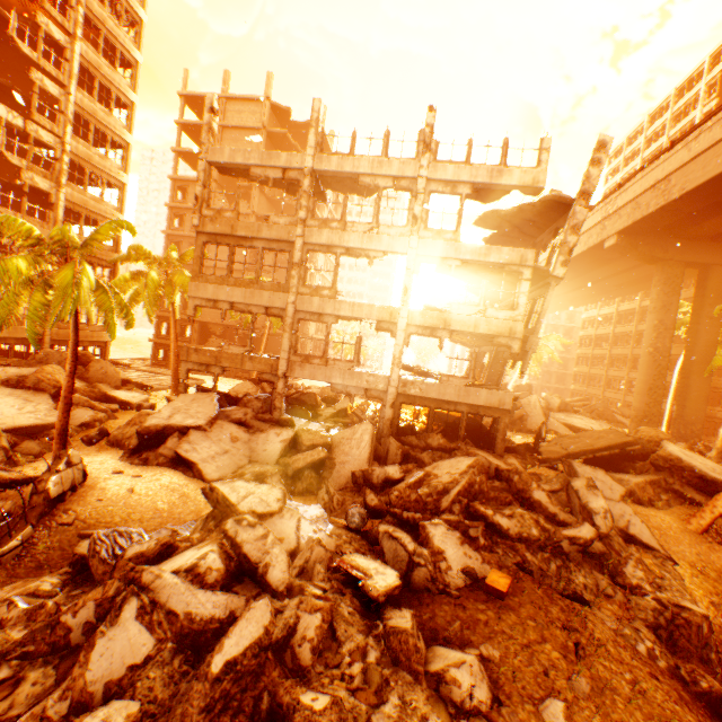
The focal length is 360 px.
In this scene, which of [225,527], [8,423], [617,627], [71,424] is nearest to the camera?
[225,527]

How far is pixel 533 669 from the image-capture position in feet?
18.1

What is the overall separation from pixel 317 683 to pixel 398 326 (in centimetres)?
1242

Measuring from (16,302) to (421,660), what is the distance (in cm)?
1529

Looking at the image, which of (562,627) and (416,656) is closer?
(416,656)

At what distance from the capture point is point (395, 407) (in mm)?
15844

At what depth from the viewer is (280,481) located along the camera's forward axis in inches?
406

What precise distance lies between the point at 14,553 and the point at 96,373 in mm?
15859

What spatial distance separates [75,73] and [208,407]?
78.4 ft

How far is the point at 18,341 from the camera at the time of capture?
21.5 m

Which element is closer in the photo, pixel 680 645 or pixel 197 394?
pixel 680 645

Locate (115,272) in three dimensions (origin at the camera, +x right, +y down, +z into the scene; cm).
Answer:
(-1877, -677, 2761)

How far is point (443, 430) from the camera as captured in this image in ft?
54.6

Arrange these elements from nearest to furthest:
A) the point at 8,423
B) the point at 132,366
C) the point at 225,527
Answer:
the point at 225,527
the point at 8,423
the point at 132,366

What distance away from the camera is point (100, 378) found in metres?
21.1

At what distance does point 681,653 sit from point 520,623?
381 cm

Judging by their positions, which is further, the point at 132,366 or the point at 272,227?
the point at 132,366

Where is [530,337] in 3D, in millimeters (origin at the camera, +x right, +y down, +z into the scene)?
(7246, -987, 15406)

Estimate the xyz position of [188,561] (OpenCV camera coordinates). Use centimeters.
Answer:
(-260, 302, 545)

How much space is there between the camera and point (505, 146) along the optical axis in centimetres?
1503

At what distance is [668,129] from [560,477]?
5582 centimetres

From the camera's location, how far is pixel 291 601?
5391 millimetres

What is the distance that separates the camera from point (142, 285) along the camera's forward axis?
75.7 ft
